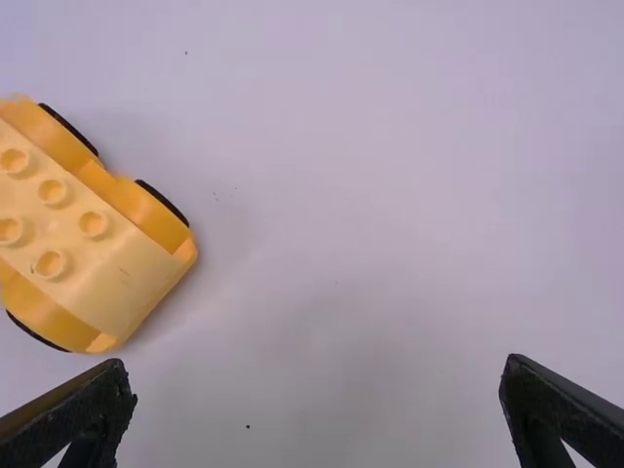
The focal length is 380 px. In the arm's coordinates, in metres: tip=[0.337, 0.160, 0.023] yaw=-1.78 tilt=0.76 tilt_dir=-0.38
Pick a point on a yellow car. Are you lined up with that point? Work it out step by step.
Yellow car: pixel (96, 246)
Where the gripper would land if it went straight down: (291, 369)
Offset right in the picture ≈ -0.066 m
Offset up in the picture ≈ 0.039 m
Picture right, in the arm's axes = (cos(yaw), sin(yaw)) = (cos(-1.78), sin(-1.78)) = (-0.208, -0.978)
Picture up, in the arm's axes = (-sin(yaw), cos(yaw)) = (0.978, -0.208)
Move = offset right × picture right + offset up × picture up = -0.066 × (-0.208, -0.978) + 0.039 × (0.978, -0.208) = (0.052, 0.056) m
New position = tip + move = (0.337, 0.160) + (0.052, 0.056) = (0.389, 0.216) m
Distance to move = √(0.052² + 0.056²) = 0.076 m
Lined up (within 0.02 m)? 0.076 ≥ 0.02, so no
